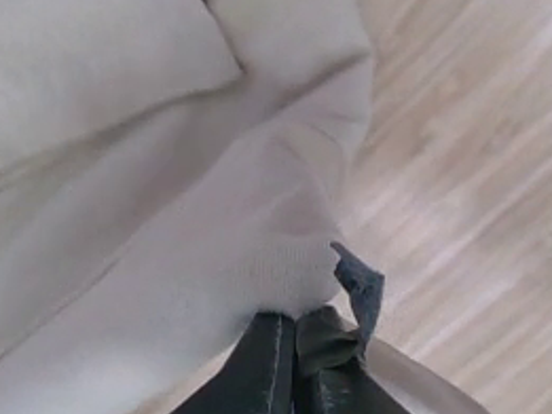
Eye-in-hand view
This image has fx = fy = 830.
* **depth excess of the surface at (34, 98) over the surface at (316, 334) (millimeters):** 155
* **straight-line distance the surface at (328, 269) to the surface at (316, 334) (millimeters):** 19
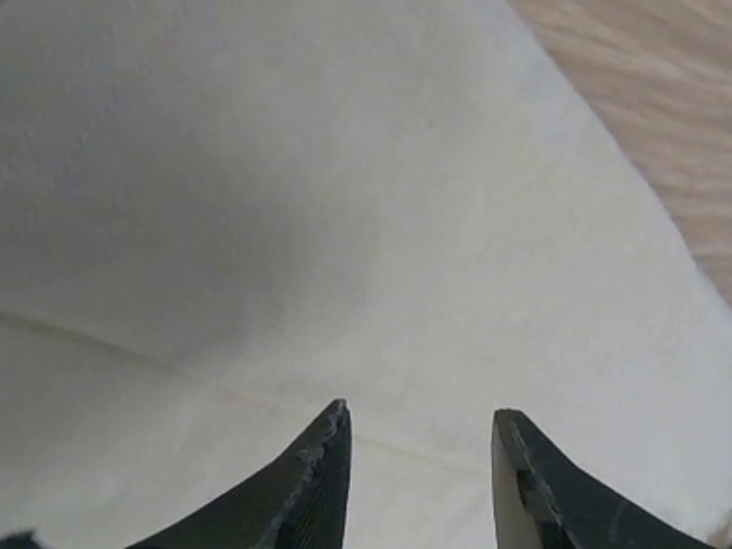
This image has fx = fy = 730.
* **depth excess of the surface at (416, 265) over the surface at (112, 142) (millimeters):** 54
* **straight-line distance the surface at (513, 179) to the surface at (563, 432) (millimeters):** 111
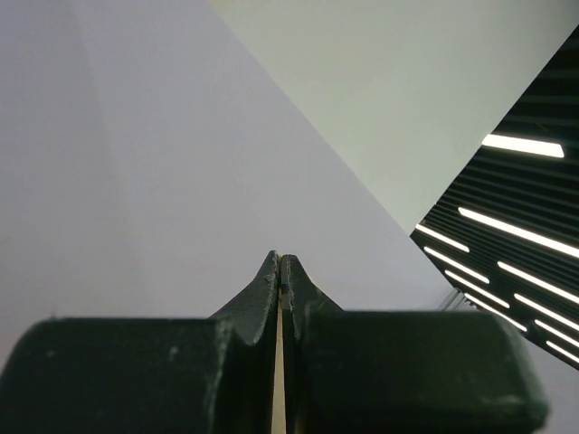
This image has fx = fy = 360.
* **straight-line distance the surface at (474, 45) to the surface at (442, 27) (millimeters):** 129
